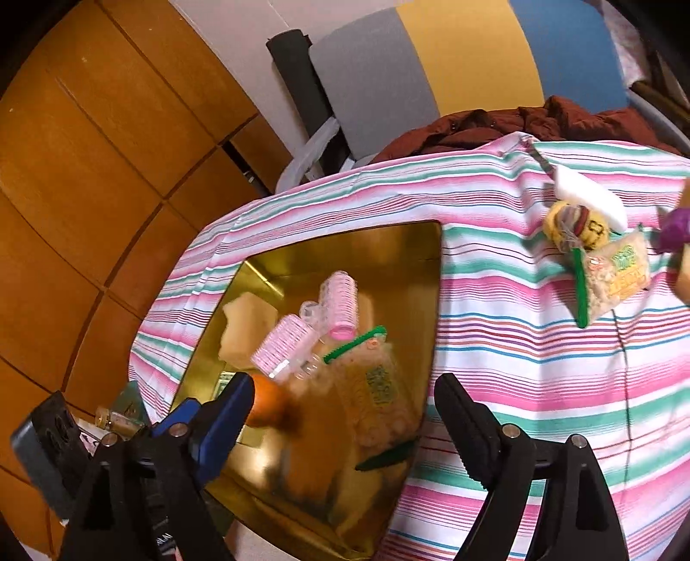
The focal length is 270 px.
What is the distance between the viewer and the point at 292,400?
0.24 meters

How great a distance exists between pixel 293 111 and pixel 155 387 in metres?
1.34

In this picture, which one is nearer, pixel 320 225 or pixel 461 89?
pixel 320 225

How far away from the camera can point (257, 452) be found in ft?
0.74

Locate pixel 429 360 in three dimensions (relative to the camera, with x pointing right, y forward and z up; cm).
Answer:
(7.0, 20.4, -4.8)

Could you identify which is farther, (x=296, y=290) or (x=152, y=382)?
(x=152, y=382)

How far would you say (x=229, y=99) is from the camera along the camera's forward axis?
0.92m

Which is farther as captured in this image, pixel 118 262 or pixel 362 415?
pixel 118 262

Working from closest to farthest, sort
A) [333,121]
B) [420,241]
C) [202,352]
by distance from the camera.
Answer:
[420,241]
[202,352]
[333,121]

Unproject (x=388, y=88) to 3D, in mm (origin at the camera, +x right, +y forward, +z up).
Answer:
(152, 667, 714)

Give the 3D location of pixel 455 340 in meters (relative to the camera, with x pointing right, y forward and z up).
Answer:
(0.090, 0.198, -0.032)

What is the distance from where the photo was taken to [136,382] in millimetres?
425

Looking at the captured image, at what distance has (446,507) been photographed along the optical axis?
5.03 inches

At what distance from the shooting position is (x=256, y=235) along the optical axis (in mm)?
494

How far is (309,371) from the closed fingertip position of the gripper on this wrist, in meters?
0.13

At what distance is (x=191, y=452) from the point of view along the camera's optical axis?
0.06 meters

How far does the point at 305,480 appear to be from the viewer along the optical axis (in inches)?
7.43

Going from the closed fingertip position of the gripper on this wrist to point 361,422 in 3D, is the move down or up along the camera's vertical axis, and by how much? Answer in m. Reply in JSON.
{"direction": "down", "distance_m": 0.051}

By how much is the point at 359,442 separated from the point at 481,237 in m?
0.22

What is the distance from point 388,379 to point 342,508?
0.11 meters

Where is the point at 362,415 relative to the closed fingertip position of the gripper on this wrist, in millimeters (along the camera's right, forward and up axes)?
(12, 50, -46)

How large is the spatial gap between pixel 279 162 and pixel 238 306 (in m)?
1.23

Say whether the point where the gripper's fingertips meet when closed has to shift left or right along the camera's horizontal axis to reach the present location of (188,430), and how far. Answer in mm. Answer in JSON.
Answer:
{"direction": "left", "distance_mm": 51}

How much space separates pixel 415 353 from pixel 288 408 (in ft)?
0.43

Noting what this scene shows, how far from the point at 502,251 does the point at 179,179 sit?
104.3 centimetres

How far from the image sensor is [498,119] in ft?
1.74

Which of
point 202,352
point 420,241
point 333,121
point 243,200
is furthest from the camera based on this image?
point 243,200
